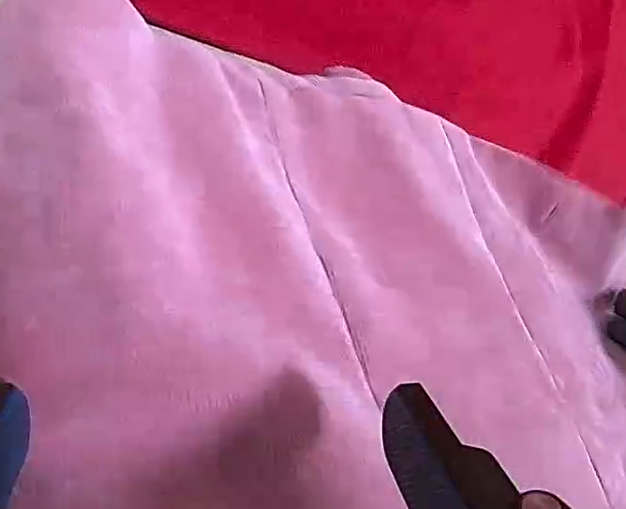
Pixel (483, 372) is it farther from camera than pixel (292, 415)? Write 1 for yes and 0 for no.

1

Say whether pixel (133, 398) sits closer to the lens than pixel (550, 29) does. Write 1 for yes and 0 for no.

1

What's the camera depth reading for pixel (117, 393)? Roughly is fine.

119 millimeters

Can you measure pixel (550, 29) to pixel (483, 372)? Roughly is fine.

332 millimeters

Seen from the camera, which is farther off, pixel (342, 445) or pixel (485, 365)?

pixel (485, 365)

